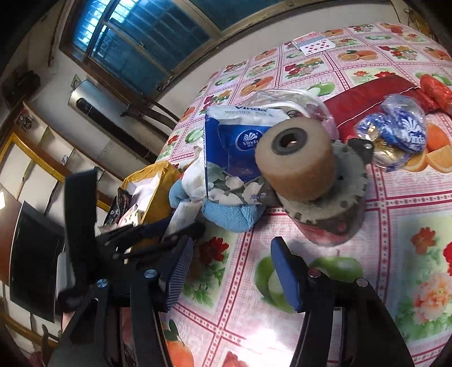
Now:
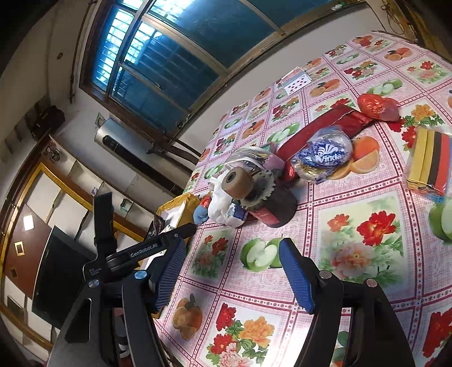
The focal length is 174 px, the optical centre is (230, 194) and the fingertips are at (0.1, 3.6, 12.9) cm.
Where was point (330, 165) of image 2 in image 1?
[413, 150]
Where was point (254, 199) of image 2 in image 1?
[326, 200]
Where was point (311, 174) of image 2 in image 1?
[388, 156]
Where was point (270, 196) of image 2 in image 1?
[362, 195]
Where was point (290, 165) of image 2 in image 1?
[349, 133]
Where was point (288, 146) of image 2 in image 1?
[332, 106]
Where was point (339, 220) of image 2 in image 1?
[425, 236]
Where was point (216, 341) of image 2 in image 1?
out of view
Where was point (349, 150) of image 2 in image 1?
[427, 135]
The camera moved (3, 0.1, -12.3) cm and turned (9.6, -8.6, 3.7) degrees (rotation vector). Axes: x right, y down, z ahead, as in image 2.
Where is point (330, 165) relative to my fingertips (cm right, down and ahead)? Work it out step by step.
Same point in image 1: (413, 150)
Lens distortion: too large to triangulate
Depth by eye ≈ 18.0 cm
Right of the camera ≈ 11.9 cm
Down from the camera ≈ -3.4 cm
Offset = (right, down, depth) - fingertips = (11.9, -3.4, 18.0) - (0.1, 3.6, 12.9) = (11.8, -7.0, 5.1) cm
Would closing now pinch that exact spot? no
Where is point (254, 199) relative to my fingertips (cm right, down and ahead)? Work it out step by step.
Same point in image 1: (326, 200)
Lens distortion: noticeable, but triangulation still works here
Without the rotation = (326, 200) rotated by (-9.6, 8.6, -3.7) degrees = (367, 224)
Disparity in x = 367 - 254 = 113 px
Pixels from centre = 367 - 230 = 137 px
Depth = (focal length · move right - pixels from centre · move ahead) / disparity = (174 · 3 - 137 · (-12.3)) / 113 = (522 - (-1685.1)) / 113 = 2207.1 / 113 = 19.5 cm
Right of the camera = (x - centre x) · depth / focal length = (254 - 230) · 19.5 / 174 = 2.7 cm
Down from the camera = (y - centre y) · depth / focal length = (199 - 194) · 19.5 / 174 = 0.6 cm
Offset = (right, down, depth) - fingertips = (2.7, 0.6, 19.5) - (0.1, 3.6, 12.9) = (2.6, -3.0, 6.6) cm
Would closing now pinch that exact spot? no
